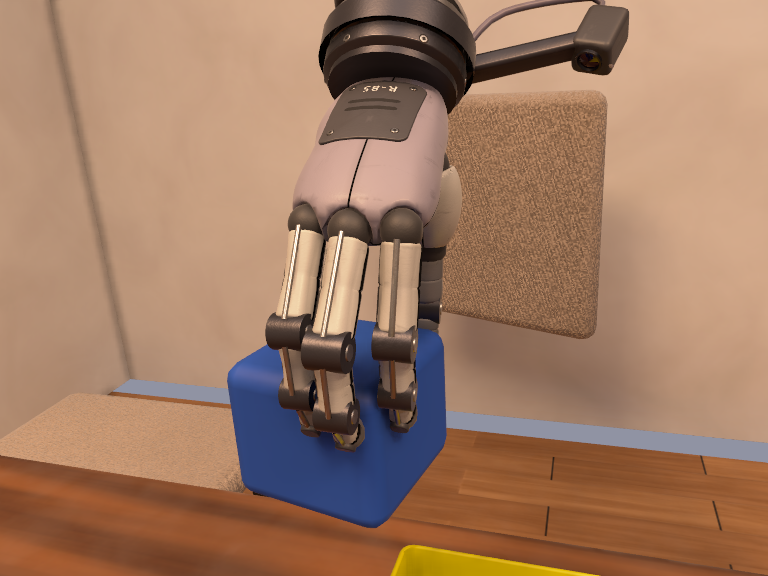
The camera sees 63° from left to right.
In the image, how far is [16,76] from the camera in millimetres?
1902

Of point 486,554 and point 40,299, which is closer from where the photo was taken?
point 486,554

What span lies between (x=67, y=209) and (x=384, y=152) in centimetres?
217.7

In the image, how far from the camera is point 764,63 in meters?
1.494

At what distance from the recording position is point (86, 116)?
2108 mm

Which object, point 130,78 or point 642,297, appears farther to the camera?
point 130,78

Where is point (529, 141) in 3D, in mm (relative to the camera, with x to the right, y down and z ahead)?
(297, -299, 1291)

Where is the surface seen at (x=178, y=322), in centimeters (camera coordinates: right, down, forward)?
(-74.0, 12.4, 227.6)

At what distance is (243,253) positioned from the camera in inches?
82.62

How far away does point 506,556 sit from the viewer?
0.428m

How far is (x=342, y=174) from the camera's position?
8.42 inches

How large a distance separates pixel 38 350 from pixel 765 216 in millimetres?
2146

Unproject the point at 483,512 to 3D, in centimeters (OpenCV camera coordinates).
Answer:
(24.9, 56.2, 158.2)

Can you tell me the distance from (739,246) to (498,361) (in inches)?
28.72

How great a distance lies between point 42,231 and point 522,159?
154.9 centimetres

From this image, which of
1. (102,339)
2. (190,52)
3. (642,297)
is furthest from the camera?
(102,339)

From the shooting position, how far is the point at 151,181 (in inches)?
83.24

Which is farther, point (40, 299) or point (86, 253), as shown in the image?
point (86, 253)

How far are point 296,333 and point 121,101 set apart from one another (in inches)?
83.22

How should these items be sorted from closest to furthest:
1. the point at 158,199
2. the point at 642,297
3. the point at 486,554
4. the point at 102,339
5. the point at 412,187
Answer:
the point at 412,187 < the point at 486,554 < the point at 642,297 < the point at 158,199 < the point at 102,339

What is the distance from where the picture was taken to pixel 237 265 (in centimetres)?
212.1

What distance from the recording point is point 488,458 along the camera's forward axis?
1.798 metres

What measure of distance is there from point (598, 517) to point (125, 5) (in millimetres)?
1978
